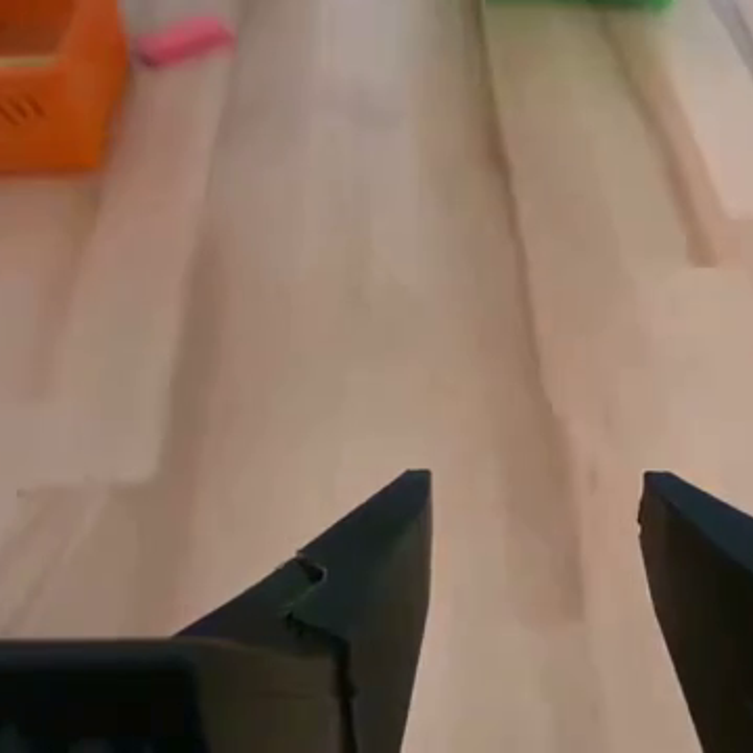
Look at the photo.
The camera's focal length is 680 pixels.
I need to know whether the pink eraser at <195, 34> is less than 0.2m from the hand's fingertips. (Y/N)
N
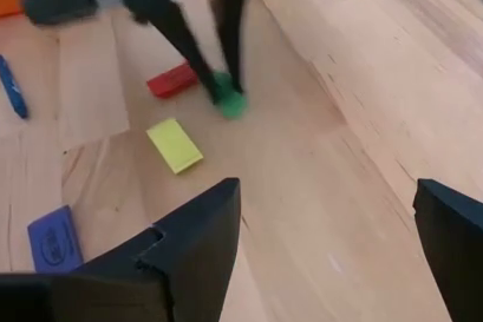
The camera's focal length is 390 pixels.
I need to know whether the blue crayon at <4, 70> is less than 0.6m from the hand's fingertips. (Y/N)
Y
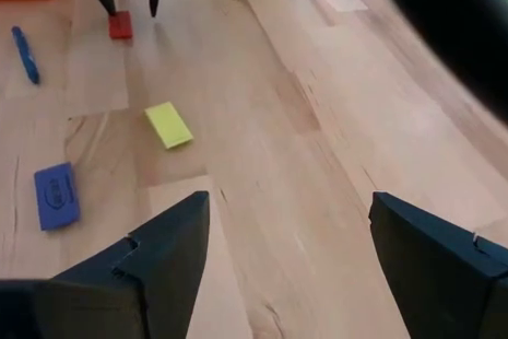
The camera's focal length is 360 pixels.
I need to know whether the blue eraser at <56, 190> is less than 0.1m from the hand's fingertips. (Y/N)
N
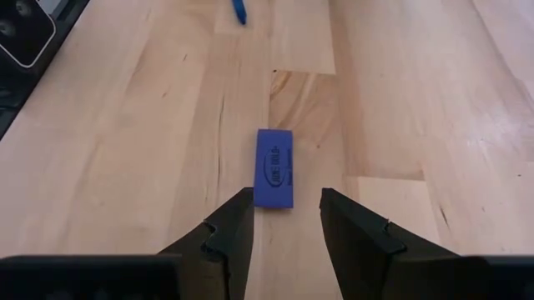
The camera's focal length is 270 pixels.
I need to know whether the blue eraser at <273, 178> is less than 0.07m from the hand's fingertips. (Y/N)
Y
